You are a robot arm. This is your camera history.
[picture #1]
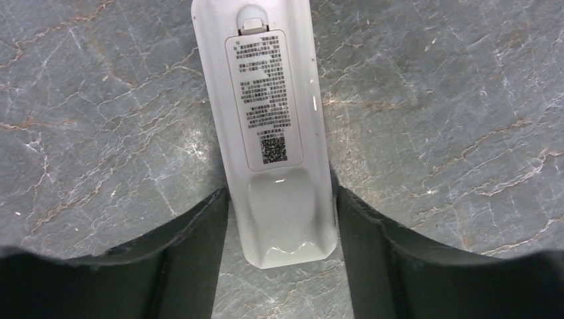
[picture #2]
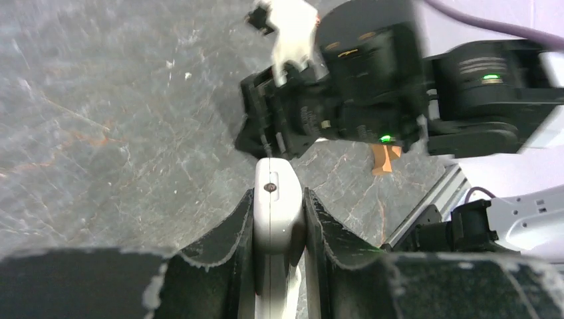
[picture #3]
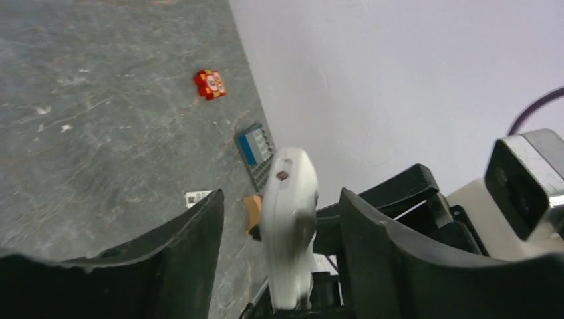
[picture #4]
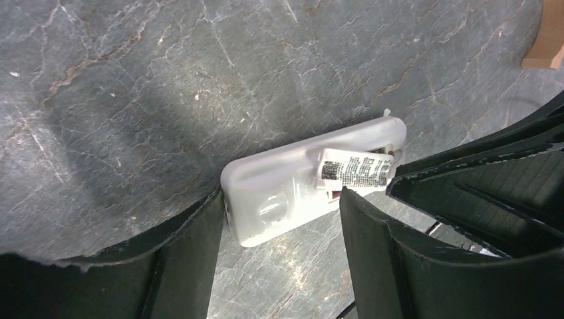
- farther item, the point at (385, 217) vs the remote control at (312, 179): The remote control at (312, 179).
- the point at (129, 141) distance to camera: 12.3 cm.
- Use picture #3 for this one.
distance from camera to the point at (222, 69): 61.4 cm.
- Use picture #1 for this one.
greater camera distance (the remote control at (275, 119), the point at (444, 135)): The point at (444, 135).
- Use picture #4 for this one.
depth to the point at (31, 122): 10.4 cm.
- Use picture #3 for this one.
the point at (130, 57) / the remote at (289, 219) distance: 39.4 cm.
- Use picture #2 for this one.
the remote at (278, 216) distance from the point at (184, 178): 24.7 cm.
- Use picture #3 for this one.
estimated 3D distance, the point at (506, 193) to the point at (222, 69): 57.1 cm.
